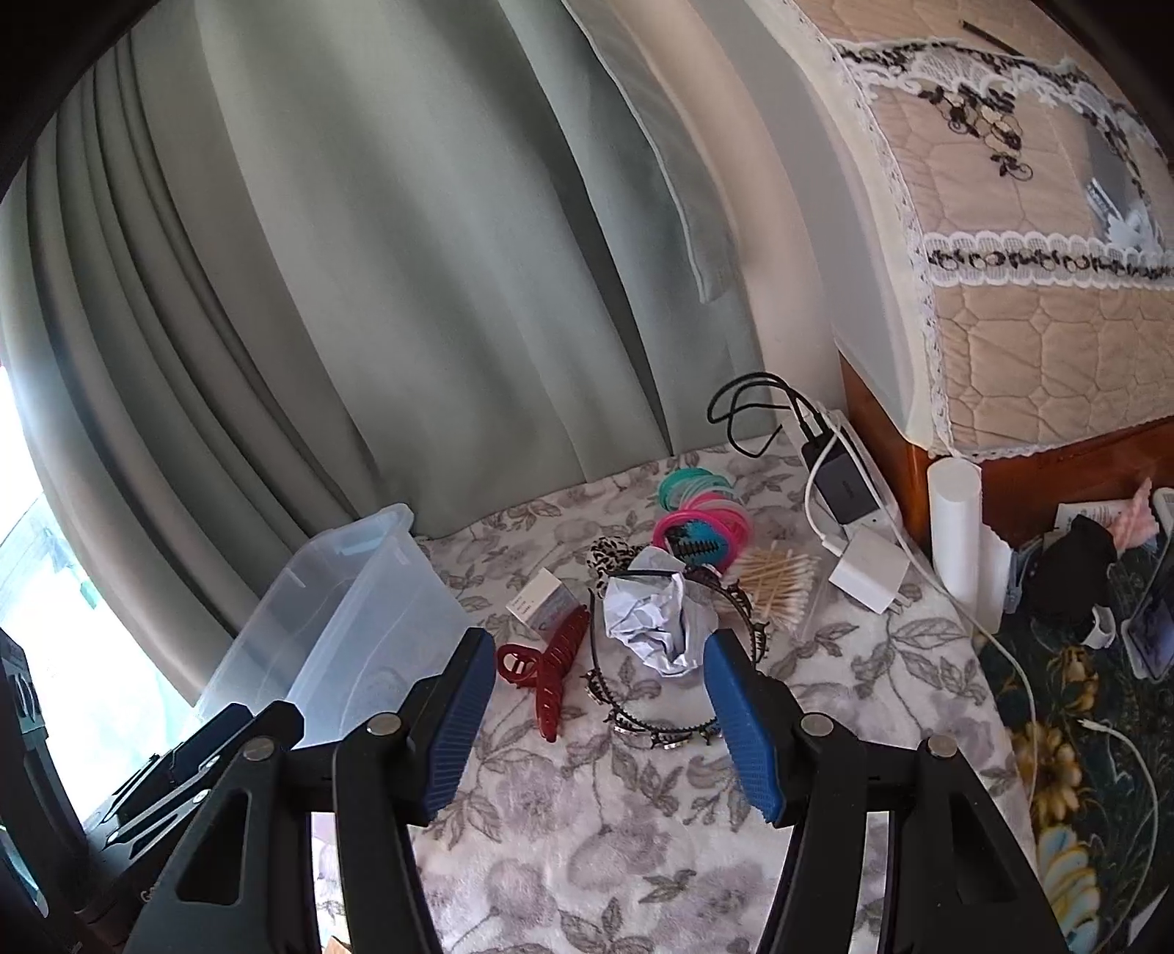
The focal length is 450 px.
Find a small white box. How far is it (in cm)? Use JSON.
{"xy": [540, 598], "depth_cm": 34.4}
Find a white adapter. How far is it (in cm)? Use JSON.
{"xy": [874, 569], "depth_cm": 26.7}
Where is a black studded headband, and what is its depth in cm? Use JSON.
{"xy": [658, 729], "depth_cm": 27.3}
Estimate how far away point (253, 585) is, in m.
0.445
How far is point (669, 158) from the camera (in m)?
0.268
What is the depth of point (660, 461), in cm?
51.9
